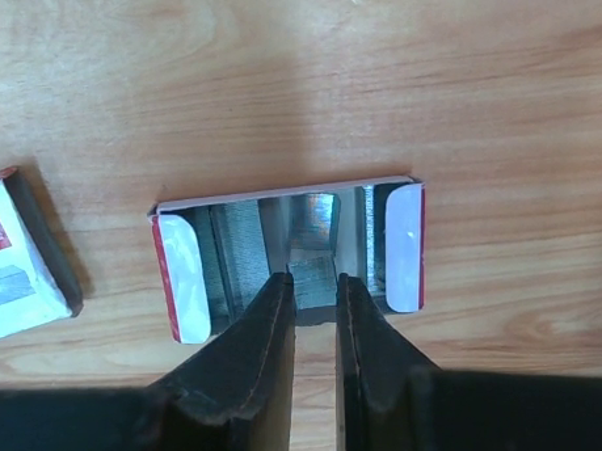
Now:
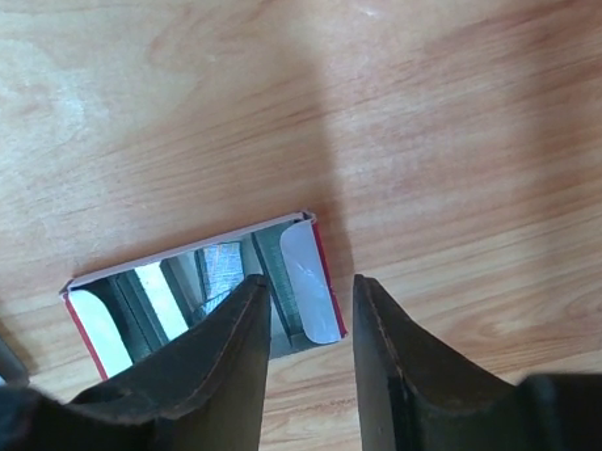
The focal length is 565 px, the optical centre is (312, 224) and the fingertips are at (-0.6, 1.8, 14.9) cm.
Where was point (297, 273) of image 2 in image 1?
[394, 237]
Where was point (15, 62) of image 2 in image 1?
out of view
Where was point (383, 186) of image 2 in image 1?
[487, 167]
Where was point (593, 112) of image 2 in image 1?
out of view
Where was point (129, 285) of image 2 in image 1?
[223, 218]
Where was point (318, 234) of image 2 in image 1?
[424, 200]
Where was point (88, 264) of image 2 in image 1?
[177, 190]
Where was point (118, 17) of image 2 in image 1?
out of view
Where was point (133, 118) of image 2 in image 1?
[263, 45]
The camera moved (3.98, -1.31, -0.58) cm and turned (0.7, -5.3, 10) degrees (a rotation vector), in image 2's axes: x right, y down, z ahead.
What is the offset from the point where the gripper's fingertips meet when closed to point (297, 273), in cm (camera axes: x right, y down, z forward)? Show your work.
In image 1: (394, 237)
Lens distortion: small
Corrected for the turn = (394, 237) rotated by (-0.7, 5.3, -10) degrees = (450, 225)
Shift in x = 450 - 297 = 153 px
Pixels from centre = 450 - 312 = 138 px
Depth = (focal length × move right - pixels from centre × move ahead) / shift = (565 × 3.98 - 138 × (-0.58)) / 153 = (2248.7 - (-80.04)) / 153 = 2328.74 / 153 = 15.2 cm
Right of the camera = (x - centre x) × depth / focal length = (297 - 312) × 15.2 / 565 = -0.4 cm
Down from the camera = (y - centre y) × depth / focal length = (273 - 224) × 15.2 / 565 = 1.3 cm
From the fingertips = (right, down, depth) - fingertips = (-0.4, 1.3, 15.2) - (-0.6, 1.8, 14.9) = (0.2, -0.5, 0.3) cm
Between the fingers? maybe
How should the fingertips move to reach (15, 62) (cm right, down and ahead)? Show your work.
In image 1: out of view, so can't triangulate
Depth by eye ≈ 13.8 cm
Right of the camera ≈ -7.4 cm
Down from the camera ≈ -4.0 cm
From the fingertips = (right, down, depth) - fingertips = (-7.4, -4.0, 13.8) - (-0.6, 1.8, 14.9) = (-6.8, -5.8, -1.1) cm
Between the fingers? no
